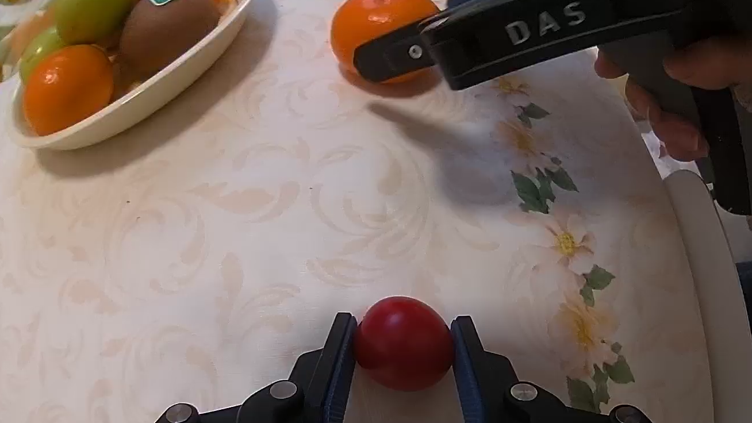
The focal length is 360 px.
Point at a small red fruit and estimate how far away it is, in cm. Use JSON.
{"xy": [403, 351], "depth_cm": 10.3}
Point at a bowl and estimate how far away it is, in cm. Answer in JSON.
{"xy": [222, 37], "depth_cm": 14.8}
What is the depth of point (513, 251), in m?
0.149
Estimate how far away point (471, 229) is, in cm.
15.1
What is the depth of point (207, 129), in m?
0.154
